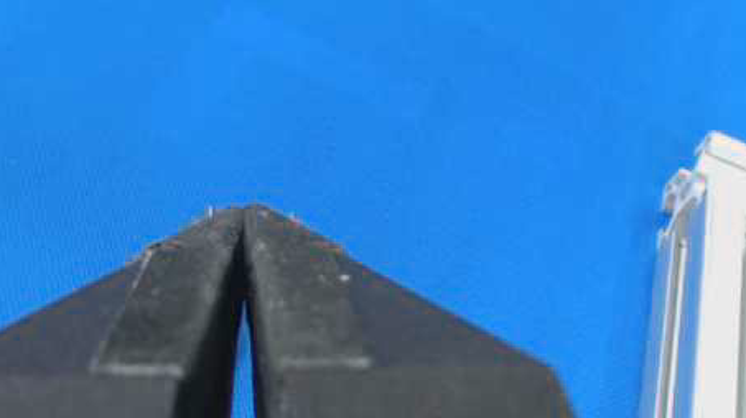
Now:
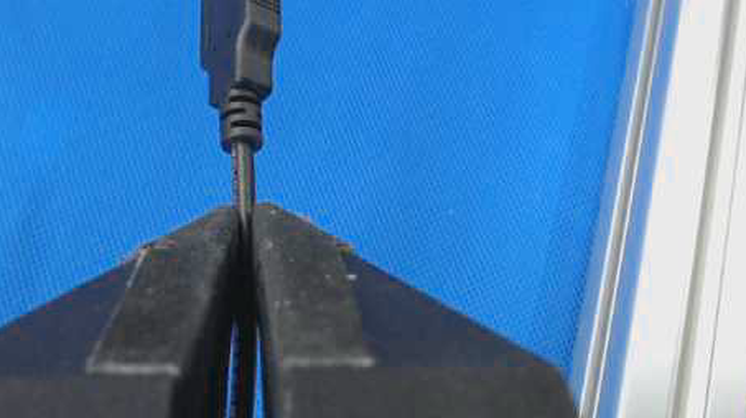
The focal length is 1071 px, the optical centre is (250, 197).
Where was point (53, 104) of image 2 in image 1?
hidden
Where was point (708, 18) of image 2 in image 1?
[729, 270]
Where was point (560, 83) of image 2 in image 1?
[589, 324]
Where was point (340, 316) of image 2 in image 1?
on the gripper
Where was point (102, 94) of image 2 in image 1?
hidden
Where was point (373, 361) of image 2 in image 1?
on the gripper
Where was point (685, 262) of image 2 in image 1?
out of view
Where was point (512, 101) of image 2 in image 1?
[544, 335]
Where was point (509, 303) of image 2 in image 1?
out of view
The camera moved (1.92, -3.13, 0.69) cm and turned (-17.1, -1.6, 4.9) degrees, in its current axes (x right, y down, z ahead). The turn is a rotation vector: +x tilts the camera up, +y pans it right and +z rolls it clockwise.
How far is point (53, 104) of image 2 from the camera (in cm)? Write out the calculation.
Same point in image 1: hidden, so can't triangulate
Estimated depth ≈ 26.4 cm
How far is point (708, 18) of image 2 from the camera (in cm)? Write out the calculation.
Same point in image 1: (729, 270)
Lens distortion: small
Corrected for the turn = (729, 270) rotated by (17.1, 1.6, -4.9) degrees = (772, -100)
Disparity in y = -100 − 18 = -118 px
Pixels from centre = -100 − 197 = -297 px
Depth = (focal length × move down − pixels from centre × move ahead) ÷ disparity = (1071 × (-3.13) − (-297) × 0.69) ÷ (-118) = (-3352.23 − (-204.93)) ÷ (-118) = -3147.3 ÷ (-118) = 26.7 cm
